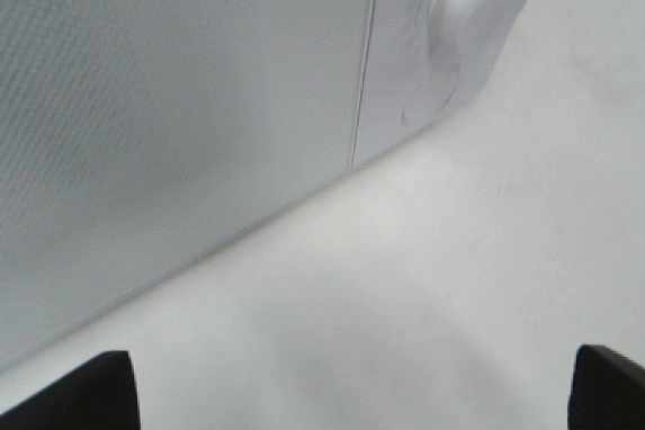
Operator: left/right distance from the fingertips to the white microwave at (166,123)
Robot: 5.6 centimeters left
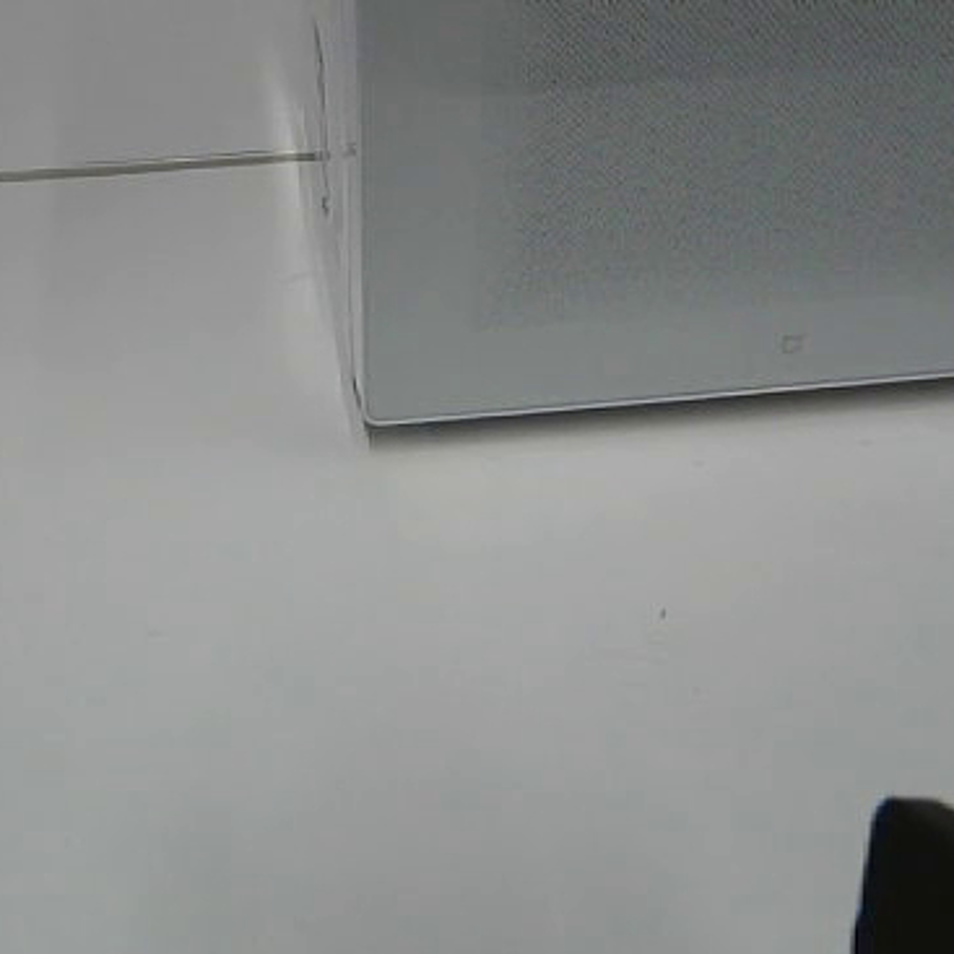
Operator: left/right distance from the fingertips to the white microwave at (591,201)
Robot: 9.0 centimeters right
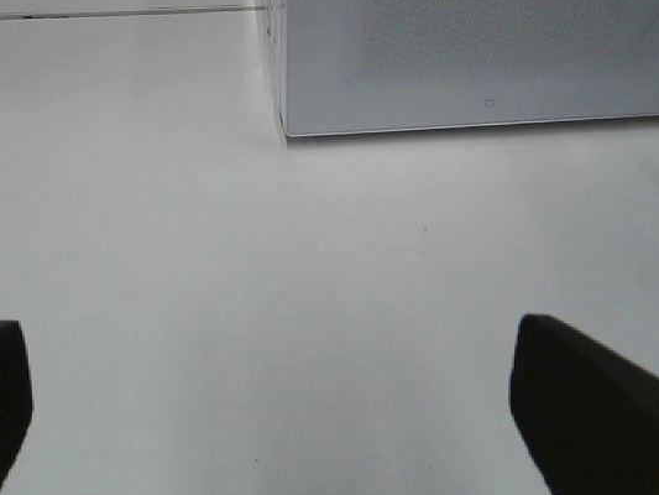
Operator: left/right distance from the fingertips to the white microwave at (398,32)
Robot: 9.7 centimeters right
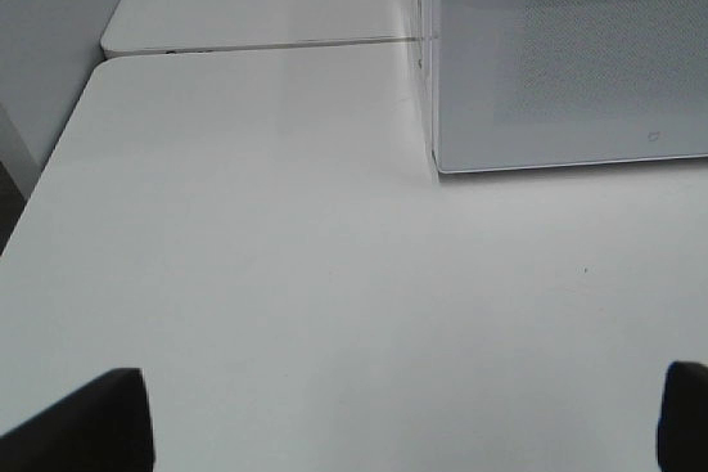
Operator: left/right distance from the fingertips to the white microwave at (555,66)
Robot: 10.9 centimeters right
